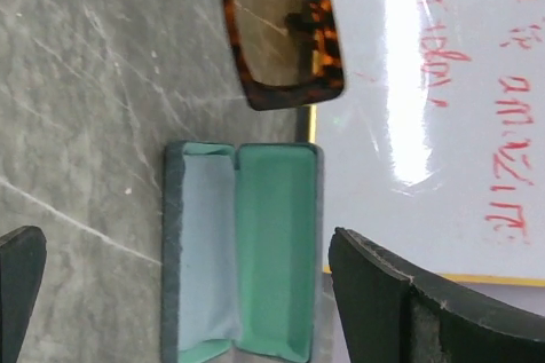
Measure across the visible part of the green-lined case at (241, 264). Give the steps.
Real span ≈ 15.7 cm
Opposite edges: (240, 348), (244, 146)
Span in pixels = sqrt((244 - 240)^2 + (348 - 146)^2) = 202 px
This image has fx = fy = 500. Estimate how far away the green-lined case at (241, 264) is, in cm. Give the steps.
Depth = focal length * real span / span in pixels = 500 * 15.7 / 202 = 38.9 cm
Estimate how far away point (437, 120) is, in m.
0.48
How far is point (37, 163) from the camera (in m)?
0.26
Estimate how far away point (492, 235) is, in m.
0.47
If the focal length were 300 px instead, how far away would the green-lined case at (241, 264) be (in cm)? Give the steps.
Depth = focal length * real span / span in pixels = 300 * 15.7 / 202 = 23.3 cm
